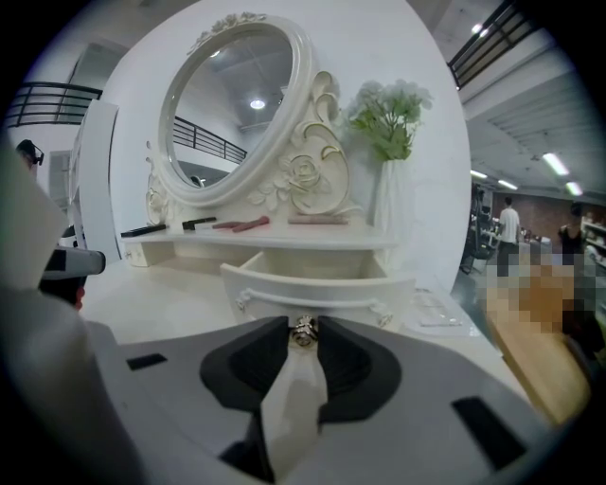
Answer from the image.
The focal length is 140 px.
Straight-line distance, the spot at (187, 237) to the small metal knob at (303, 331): 9.9 in.
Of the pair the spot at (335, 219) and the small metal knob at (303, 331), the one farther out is the spot at (335, 219).
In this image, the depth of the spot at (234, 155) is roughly 153.8 in.
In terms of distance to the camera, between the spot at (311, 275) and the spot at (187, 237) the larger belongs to the spot at (187, 237).
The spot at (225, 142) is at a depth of 139.0 in.
